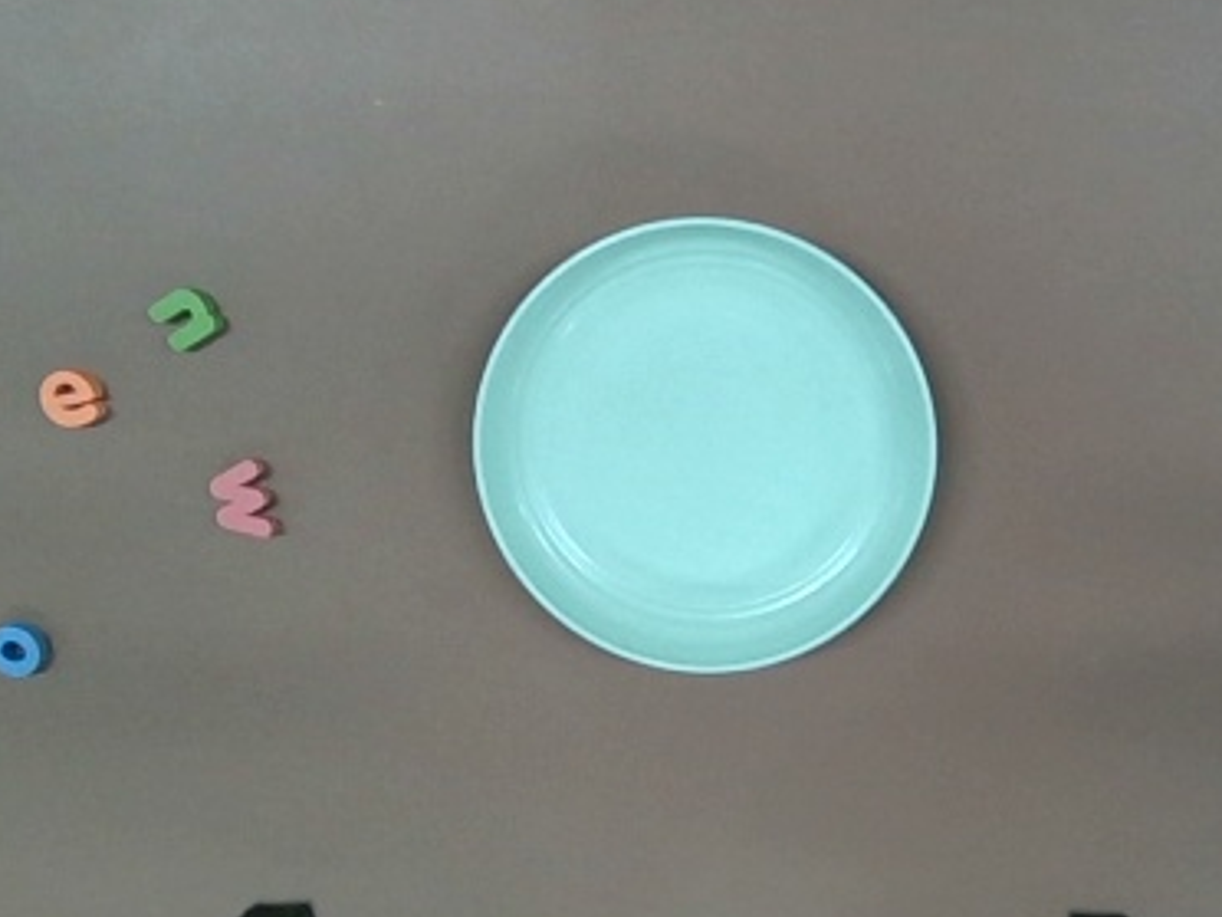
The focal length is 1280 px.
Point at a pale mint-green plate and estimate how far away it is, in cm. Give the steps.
Pixel: (701, 425)
Opposite edges: (474, 445), (934, 445)
Span in pixels = 934 - 474 = 460 px
Actual span ~ 19.8 cm
Depth = focal length * actual span / span in pixels = 1280 * 19.8 / 460 = 55.1 cm
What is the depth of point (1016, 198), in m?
0.541
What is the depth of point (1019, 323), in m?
0.553
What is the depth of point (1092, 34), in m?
0.526
